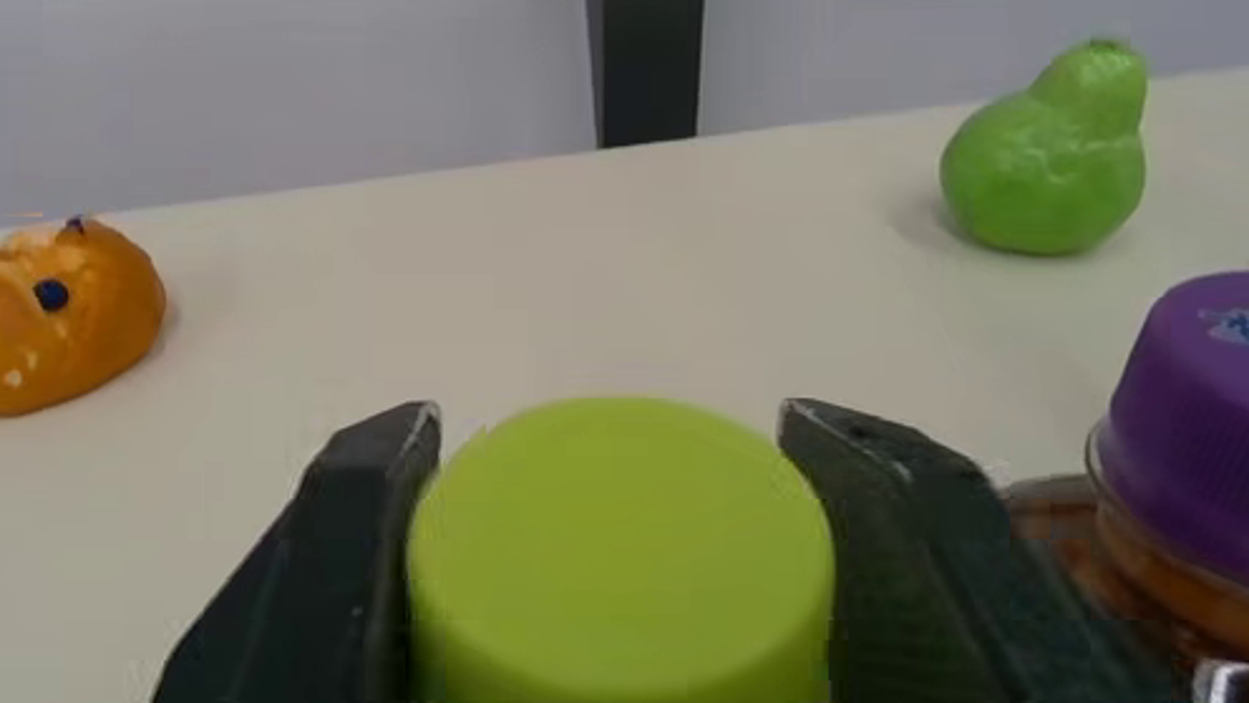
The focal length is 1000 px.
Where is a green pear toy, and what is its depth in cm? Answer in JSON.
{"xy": [1043, 154], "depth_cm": 38.4}
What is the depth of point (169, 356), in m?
0.371
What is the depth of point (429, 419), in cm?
9.0
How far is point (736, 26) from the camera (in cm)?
67.2
